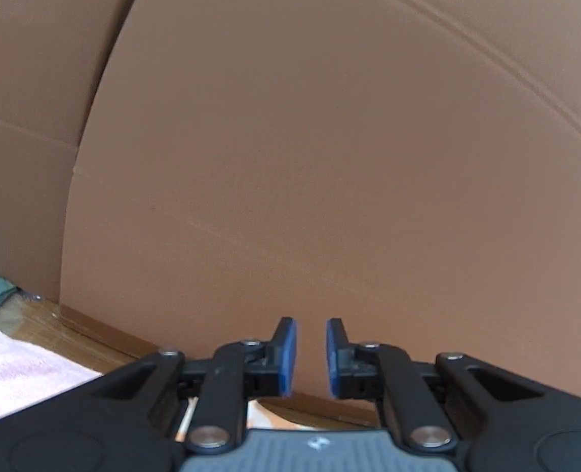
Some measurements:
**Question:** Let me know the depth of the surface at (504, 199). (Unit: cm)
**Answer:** 27 centimeters

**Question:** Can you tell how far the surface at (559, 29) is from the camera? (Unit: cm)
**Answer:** 22 centimeters

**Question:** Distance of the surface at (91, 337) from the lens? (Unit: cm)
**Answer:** 34 centimeters

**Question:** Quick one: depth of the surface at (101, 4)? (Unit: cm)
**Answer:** 22 centimeters

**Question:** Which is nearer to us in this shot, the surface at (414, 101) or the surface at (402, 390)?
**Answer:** the surface at (402, 390)

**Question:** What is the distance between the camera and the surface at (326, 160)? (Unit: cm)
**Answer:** 26 centimeters

